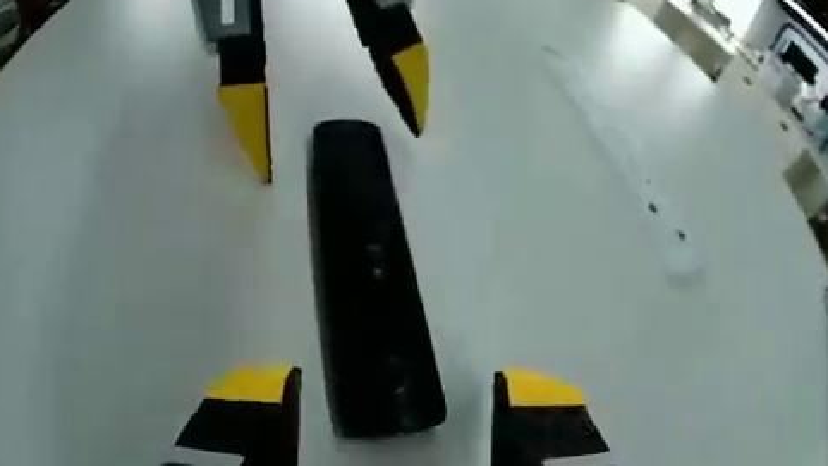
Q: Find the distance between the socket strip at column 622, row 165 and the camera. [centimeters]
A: 24.4 cm.
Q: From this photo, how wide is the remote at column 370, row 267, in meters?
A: 0.042 m.
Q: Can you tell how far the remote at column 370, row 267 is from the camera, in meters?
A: 0.145 m.
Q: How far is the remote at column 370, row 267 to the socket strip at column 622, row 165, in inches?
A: 8.6 in.
